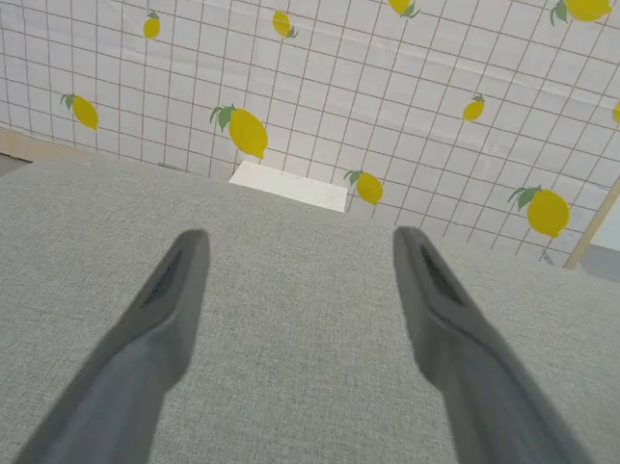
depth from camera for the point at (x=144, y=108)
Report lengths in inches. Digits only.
36.3
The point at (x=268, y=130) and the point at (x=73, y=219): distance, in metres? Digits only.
0.608
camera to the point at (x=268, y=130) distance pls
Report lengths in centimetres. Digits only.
91.4
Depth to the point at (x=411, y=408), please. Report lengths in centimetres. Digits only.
25.9
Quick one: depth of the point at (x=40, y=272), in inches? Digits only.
11.3
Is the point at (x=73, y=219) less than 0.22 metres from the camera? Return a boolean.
false
